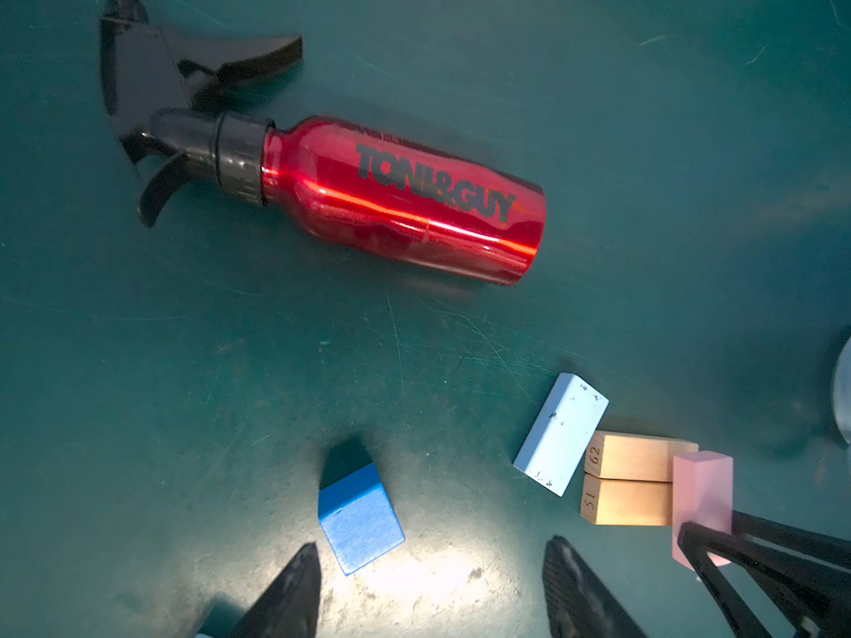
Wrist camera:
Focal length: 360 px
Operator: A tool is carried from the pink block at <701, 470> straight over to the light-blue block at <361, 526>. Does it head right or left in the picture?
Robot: left
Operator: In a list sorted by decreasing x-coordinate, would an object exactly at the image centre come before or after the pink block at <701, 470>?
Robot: after
